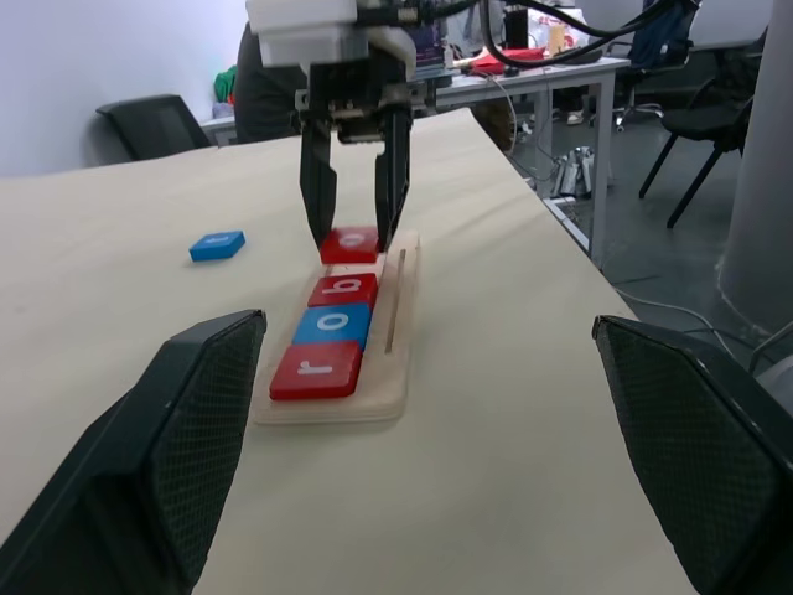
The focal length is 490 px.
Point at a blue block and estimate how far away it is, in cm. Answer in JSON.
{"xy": [224, 244], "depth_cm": 37.9}
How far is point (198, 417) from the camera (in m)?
0.07
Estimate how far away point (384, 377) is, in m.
0.21
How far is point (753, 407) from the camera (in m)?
0.06
